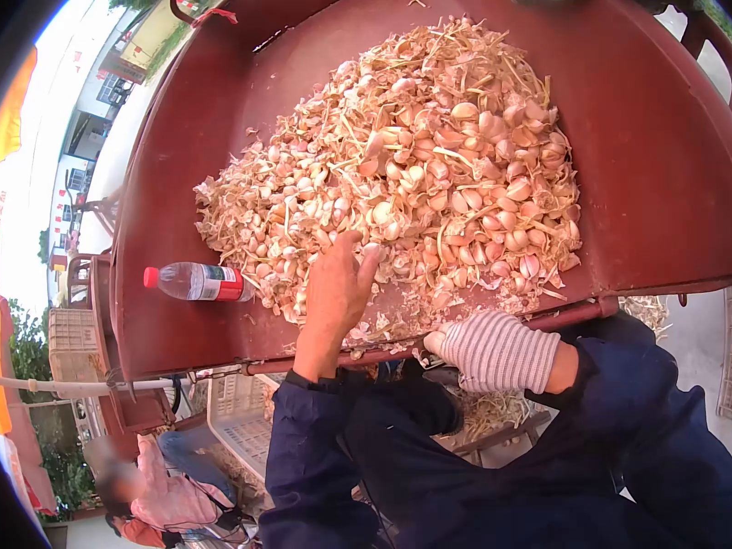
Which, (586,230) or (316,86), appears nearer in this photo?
(586,230)

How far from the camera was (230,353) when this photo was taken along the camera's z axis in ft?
1.63

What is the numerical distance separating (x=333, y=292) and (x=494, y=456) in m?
0.71

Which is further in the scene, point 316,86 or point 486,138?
point 316,86

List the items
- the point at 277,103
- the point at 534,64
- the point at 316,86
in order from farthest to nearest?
the point at 277,103
the point at 316,86
the point at 534,64

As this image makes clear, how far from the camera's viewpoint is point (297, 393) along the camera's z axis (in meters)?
0.25

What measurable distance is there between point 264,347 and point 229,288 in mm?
131

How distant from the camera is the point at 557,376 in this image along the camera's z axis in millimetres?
199

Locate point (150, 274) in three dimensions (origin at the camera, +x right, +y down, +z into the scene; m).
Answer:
(-0.333, -0.005, 0.340)

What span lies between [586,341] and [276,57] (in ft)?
3.43

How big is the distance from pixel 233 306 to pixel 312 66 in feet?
1.99

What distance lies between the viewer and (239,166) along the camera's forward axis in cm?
50.6

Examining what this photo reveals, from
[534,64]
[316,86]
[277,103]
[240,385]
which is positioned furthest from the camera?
[240,385]

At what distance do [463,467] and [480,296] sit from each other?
24.4 centimetres

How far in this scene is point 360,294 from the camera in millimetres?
302

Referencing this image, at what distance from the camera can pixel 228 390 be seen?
0.91 m

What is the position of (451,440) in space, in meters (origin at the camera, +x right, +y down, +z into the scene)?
(0.239, 0.483, 0.689)

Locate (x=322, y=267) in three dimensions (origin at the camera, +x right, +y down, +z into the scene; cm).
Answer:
(-4.6, -0.8, 30.0)

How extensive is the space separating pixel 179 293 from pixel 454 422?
69.6 cm

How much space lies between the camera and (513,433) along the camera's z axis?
0.59m

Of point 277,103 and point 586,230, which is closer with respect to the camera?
point 586,230

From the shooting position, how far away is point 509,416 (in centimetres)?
61.4

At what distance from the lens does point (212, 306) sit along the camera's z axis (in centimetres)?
45.1
